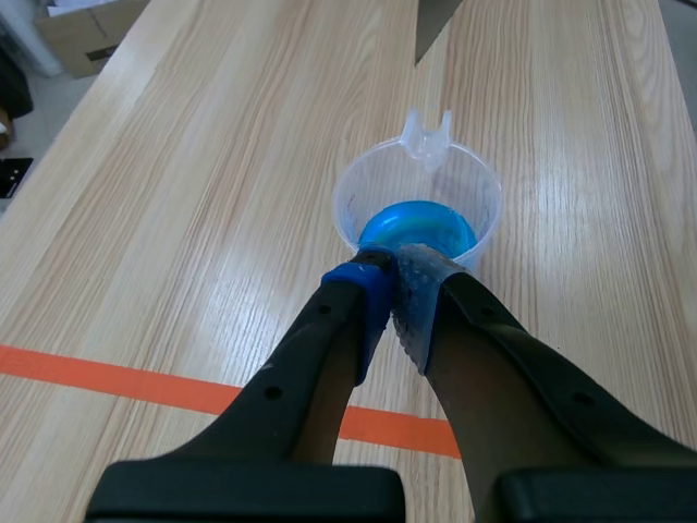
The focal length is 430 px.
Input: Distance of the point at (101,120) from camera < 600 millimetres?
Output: Yes.
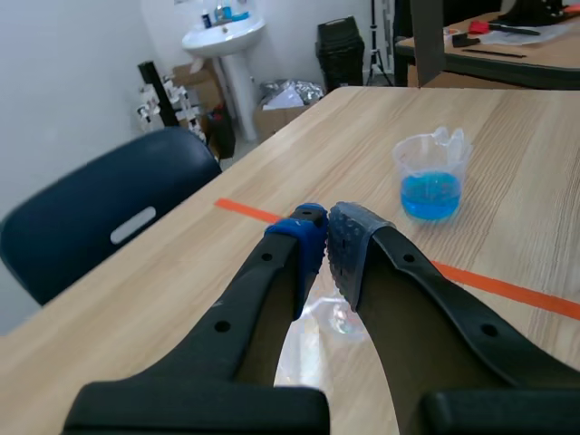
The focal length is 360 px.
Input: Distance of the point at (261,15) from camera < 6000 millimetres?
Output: Yes.
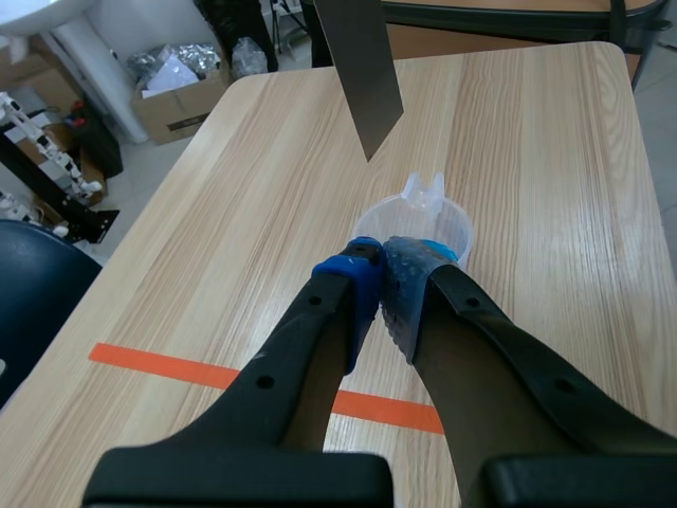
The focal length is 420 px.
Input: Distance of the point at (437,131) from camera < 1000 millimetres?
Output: Yes.
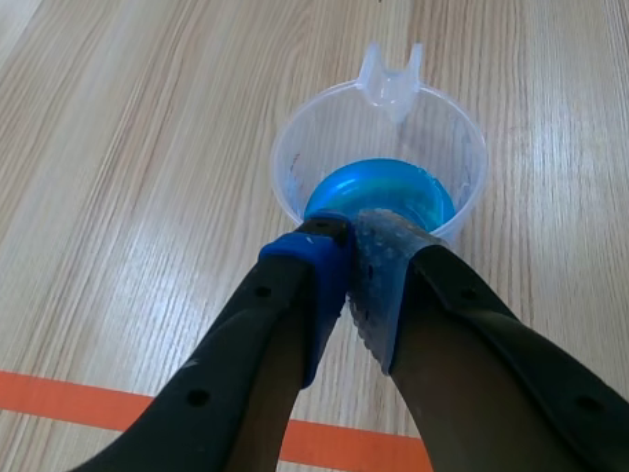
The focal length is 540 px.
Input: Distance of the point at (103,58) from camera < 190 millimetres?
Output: No.
